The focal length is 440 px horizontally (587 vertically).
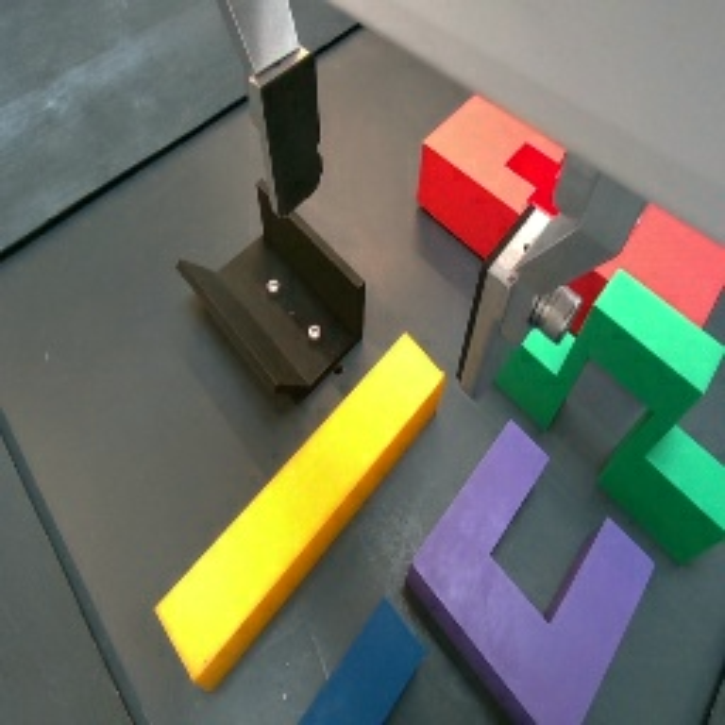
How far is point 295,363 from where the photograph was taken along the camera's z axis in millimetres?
334

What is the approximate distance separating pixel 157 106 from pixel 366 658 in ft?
1.405

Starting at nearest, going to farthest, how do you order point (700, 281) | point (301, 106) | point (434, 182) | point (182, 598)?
1. point (301, 106)
2. point (182, 598)
3. point (700, 281)
4. point (434, 182)

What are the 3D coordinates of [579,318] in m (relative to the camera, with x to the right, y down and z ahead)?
(0.175, -0.025, 0.342)

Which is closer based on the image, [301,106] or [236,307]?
[301,106]

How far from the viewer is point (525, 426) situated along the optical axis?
12.62 inches

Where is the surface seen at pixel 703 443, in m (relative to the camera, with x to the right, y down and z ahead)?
(0.252, 0.044, 0.316)

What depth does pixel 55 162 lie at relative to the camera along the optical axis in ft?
1.312

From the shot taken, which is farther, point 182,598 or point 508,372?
point 508,372

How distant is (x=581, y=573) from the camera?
248mm

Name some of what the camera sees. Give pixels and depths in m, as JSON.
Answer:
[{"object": "black fixture", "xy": [278, 307], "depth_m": 0.357}, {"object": "yellow bar", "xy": [295, 511], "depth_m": 0.255}, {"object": "green block", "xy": [638, 383], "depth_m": 0.242}]

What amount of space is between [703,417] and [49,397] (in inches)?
19.21

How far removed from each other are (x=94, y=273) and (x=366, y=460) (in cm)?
27.9

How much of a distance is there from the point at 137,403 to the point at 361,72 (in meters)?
0.380

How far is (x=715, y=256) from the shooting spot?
32.0 centimetres

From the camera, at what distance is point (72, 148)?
0.406 metres

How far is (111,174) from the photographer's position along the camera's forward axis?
1.385 ft

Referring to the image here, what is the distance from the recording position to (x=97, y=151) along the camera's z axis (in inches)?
16.40
